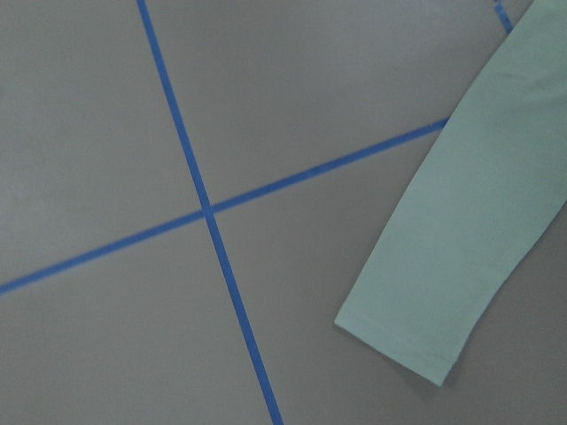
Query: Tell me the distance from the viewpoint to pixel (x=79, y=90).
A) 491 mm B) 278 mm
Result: A
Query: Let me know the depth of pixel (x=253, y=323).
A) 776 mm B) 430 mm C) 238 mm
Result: B
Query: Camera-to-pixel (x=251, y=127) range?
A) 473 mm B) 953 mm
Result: A
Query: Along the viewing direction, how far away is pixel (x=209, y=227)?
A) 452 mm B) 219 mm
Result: A
